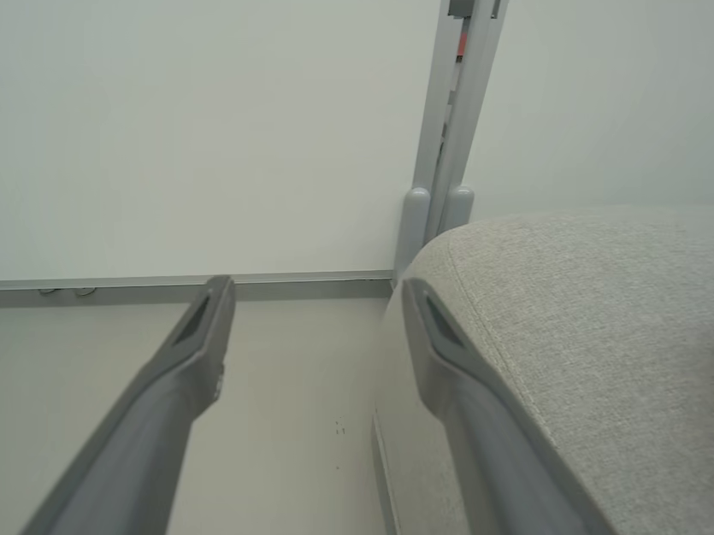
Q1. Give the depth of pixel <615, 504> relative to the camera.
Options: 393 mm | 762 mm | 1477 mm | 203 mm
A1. 203 mm

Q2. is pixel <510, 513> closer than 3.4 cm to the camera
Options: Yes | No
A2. No

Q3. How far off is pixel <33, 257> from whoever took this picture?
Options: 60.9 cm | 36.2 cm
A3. 60.9 cm

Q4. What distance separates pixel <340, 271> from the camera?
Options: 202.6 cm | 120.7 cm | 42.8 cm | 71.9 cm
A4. 71.9 cm

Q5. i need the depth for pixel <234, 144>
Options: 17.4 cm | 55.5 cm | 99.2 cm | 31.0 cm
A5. 55.5 cm

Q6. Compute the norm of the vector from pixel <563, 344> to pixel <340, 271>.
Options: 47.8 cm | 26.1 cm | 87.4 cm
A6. 47.8 cm

